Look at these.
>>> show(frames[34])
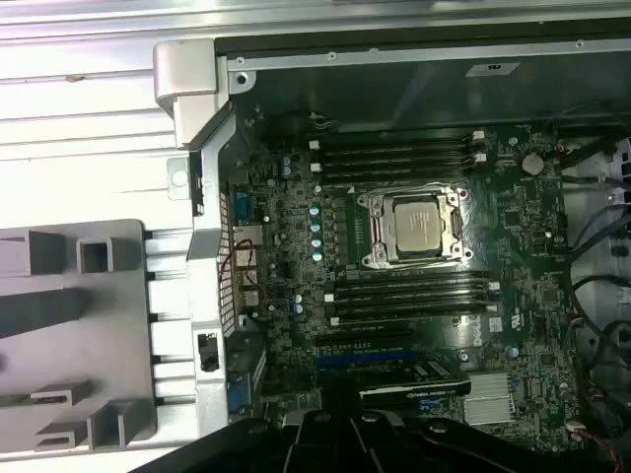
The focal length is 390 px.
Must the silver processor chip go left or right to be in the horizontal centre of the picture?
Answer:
left
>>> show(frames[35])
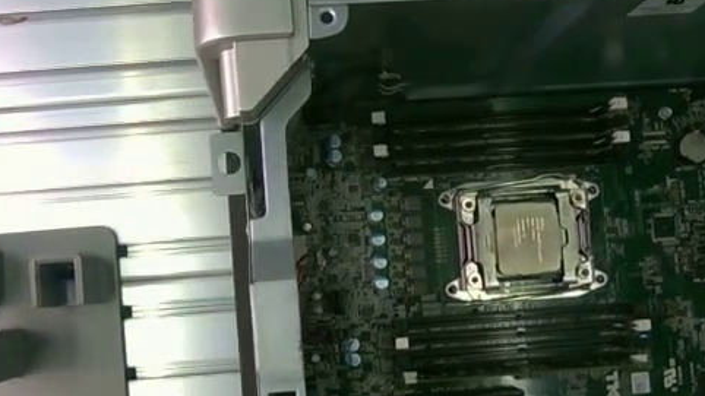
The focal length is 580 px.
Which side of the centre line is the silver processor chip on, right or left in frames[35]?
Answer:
right
